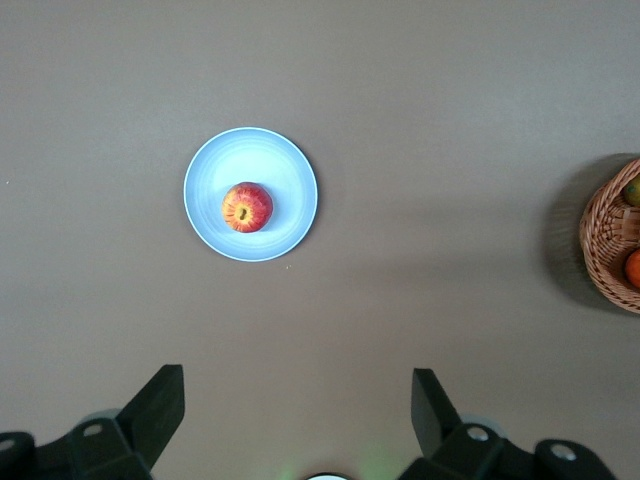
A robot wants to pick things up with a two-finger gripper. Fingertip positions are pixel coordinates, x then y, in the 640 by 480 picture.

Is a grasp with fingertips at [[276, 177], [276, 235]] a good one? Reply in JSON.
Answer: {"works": false, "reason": "slips"}

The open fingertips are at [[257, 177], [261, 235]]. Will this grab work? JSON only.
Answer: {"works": true}

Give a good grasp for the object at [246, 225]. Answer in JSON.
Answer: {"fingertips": [[235, 178], [263, 234]]}

